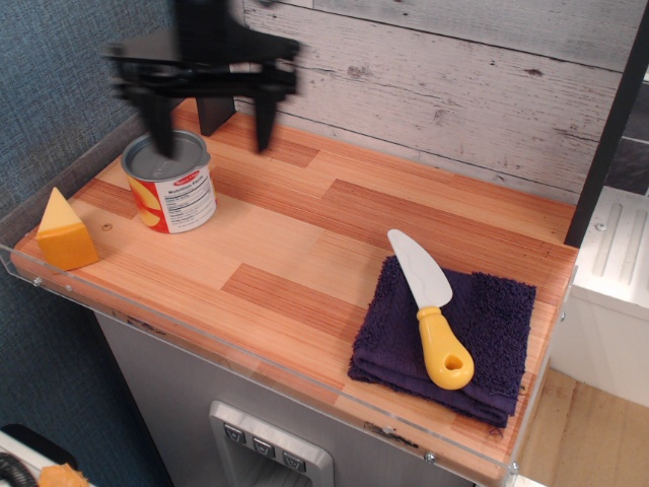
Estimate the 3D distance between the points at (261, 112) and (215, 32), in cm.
5.3
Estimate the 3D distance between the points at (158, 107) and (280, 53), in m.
0.07
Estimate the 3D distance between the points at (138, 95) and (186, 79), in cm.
2.8
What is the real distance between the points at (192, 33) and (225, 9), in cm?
2.2
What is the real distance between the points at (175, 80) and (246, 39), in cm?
4.5
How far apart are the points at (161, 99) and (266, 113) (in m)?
0.06
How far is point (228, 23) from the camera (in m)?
0.31
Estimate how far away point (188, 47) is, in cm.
31.5
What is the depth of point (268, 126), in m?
0.36
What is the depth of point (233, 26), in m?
0.34
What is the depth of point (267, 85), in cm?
33.7
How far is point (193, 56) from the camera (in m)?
0.32
